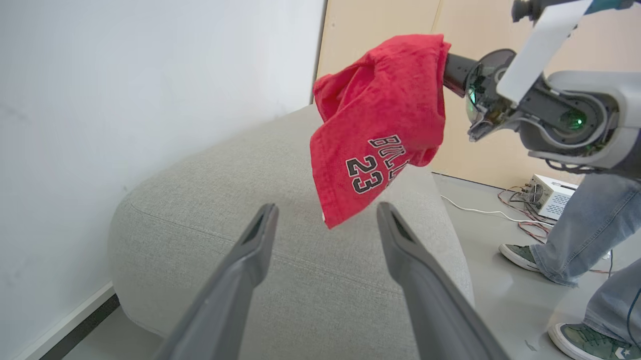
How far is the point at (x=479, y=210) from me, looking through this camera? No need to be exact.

126 centimeters

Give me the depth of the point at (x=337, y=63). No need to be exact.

137 centimeters

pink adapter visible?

no

